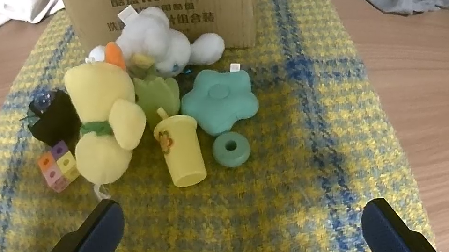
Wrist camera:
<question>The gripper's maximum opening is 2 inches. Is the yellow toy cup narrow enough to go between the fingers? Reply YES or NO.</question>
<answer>YES.</answer>
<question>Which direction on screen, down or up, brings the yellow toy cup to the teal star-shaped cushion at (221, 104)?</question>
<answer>Up.</answer>
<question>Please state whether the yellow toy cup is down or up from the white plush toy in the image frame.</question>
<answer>Down.</answer>
